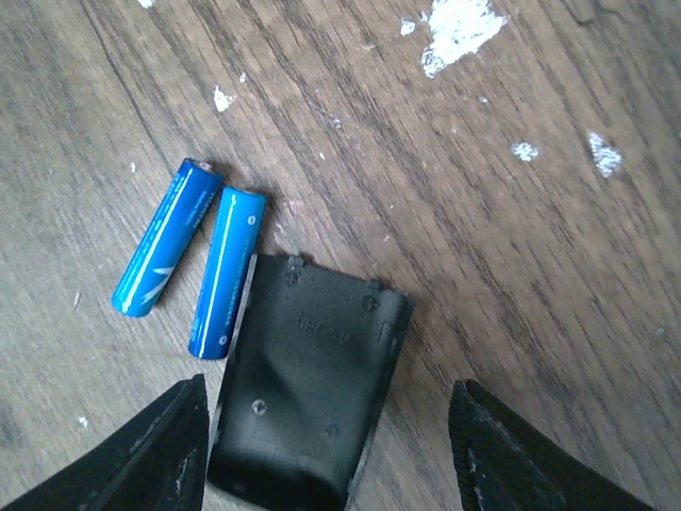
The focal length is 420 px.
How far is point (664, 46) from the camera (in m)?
0.086
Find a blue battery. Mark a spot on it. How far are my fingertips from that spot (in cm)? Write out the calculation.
Where the fingertips would meet: pixel (345, 405), depth ≈ 9.5 cm
Blue battery: pixel (195, 185), depth ≈ 9.8 cm
Forward = object depth − fingertip depth = 9.8 − 9.5 = 0.3 cm
Right of the fingertips ≈ -3.6 cm
Down from the fingertips ≈ -5.1 cm
Total distance = √(forward² + right² + down²) = √(0.3² + (-3.6)² + (-5.1)²) = 6.2 cm
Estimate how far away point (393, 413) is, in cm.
10.6
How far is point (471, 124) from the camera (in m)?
0.095
